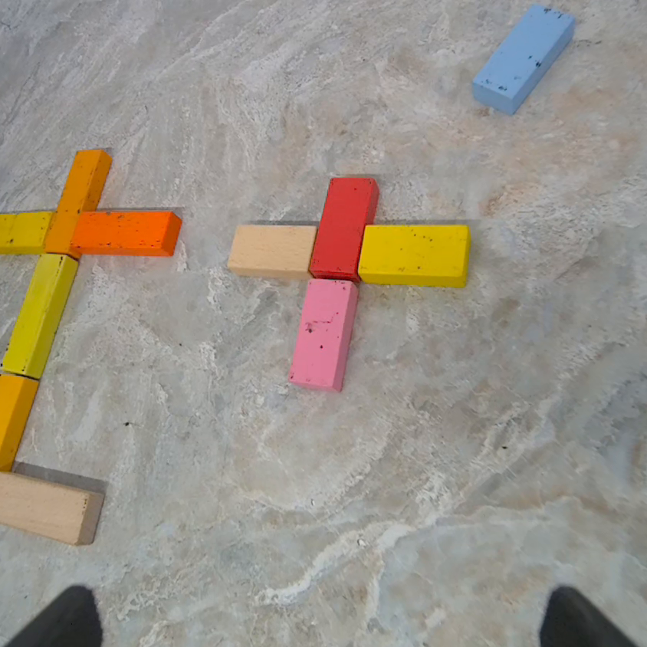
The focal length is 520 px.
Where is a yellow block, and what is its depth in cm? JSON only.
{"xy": [421, 256], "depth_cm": 29.5}
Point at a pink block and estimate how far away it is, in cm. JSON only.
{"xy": [319, 365], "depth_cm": 29.5}
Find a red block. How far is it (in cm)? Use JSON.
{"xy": [349, 211], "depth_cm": 32.1}
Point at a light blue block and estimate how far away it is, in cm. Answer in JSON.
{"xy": [533, 45], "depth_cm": 31.3}
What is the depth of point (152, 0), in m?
0.49
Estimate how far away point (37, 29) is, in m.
0.54
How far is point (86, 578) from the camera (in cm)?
32.0
